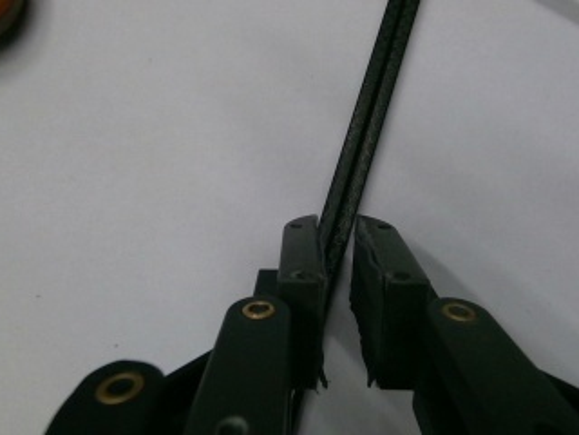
Out of the surface at (26, 91) and the surface at (522, 95), closest to the camera is the surface at (522, 95).
From the camera's viewpoint, the farther of the surface at (169, 104) and the surface at (73, 305) is the surface at (169, 104).
distance from the surface at (522, 95) to the surface at (473, 95) is roughly 0.6 inches
Seen from the camera, the surface at (576, 46) lies at a depth of 5.1 inches.
From where the picture was taken, the surface at (578, 227) is about 4.3 inches away.
